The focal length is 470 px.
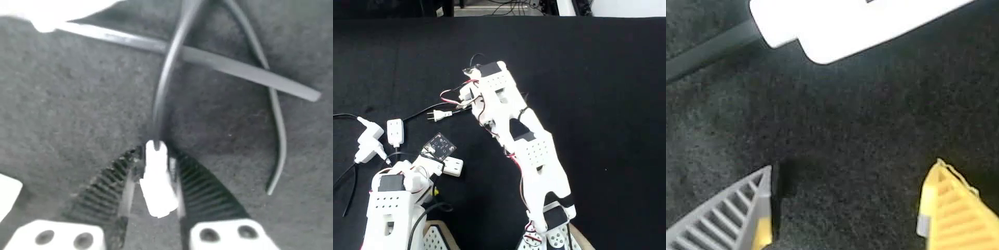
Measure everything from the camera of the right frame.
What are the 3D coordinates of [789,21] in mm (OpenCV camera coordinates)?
(-9, -22, 99)

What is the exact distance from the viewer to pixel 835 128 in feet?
0.402

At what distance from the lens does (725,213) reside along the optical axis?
0.351 ft

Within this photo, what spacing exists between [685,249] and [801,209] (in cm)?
4.3

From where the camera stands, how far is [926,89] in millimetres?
117

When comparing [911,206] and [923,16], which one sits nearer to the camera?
[923,16]

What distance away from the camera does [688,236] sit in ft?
0.320

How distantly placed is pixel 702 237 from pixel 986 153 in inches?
2.79

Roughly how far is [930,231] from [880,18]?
47mm

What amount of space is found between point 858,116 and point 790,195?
0.097ft

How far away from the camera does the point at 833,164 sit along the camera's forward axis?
0.126m

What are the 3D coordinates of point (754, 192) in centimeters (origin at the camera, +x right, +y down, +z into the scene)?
(-1.8, 1.6, 11.2)

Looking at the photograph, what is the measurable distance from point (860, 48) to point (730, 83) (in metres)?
0.041

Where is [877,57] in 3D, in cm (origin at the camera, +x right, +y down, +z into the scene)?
(1.1, -1.7, 11.6)

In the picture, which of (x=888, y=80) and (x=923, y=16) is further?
(x=888, y=80)

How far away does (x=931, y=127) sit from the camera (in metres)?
0.120

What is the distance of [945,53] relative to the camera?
0.114m

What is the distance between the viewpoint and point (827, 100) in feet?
0.396

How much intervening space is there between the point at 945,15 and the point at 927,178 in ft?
0.132

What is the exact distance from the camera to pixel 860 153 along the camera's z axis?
0.406ft
